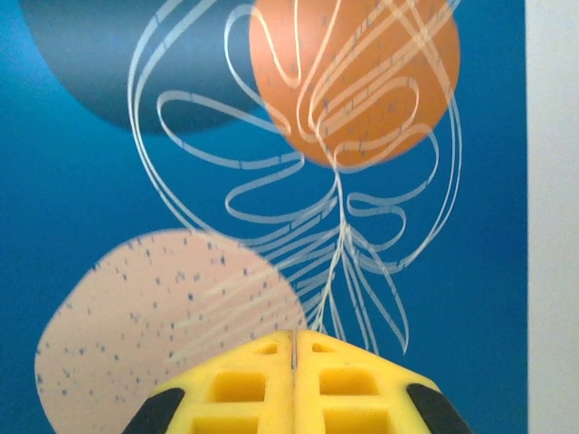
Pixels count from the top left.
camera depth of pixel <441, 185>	28.0cm
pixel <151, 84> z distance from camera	20.7cm
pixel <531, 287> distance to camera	32.7cm
